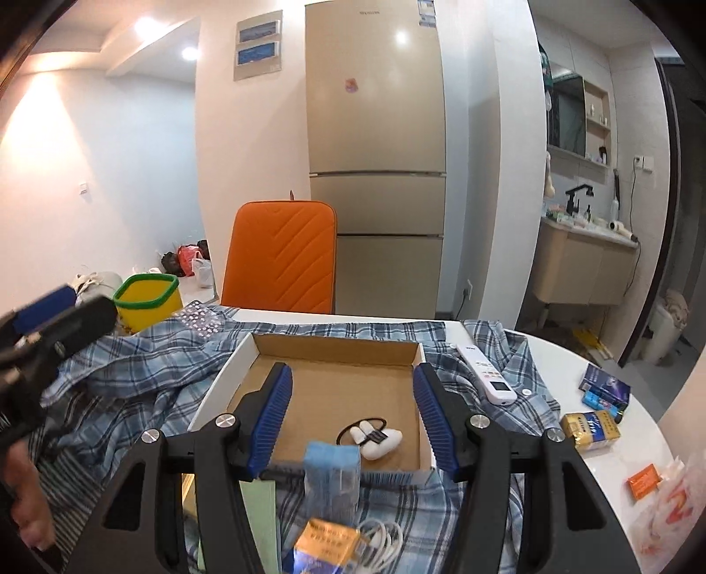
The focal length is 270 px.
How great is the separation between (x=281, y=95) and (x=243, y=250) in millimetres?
1143

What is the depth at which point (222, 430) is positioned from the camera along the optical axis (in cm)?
6.7

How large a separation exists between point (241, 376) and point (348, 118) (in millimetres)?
919

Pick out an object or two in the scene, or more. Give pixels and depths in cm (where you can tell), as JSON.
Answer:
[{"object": "pale blue tissue pack", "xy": [332, 477], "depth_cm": 16.8}, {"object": "orange packet", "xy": [645, 481]}, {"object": "white remote", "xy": [485, 375], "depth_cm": 30.0}, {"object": "shallow cardboard box", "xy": [339, 346], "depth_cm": 36.3}, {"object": "blue plaid shirt", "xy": [145, 366], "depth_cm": 28.7}]

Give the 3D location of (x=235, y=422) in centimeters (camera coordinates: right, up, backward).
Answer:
(-3.6, -3.8, -7.1)

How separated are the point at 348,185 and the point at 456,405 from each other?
3.246 feet

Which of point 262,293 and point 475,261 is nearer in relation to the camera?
point 262,293

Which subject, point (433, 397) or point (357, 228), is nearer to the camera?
point (433, 397)

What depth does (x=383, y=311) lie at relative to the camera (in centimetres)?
119.0

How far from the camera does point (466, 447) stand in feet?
0.202

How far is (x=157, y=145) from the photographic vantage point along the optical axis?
2074 mm

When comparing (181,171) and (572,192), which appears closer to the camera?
(572,192)

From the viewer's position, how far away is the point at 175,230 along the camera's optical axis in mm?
2682

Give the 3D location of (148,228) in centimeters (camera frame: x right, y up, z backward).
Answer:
(-224.3, 75.9, -227.7)

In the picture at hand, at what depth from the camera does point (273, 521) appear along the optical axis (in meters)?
0.157

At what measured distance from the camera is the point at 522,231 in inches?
39.78

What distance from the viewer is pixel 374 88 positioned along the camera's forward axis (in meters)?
0.769

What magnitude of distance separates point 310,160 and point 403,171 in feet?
1.148
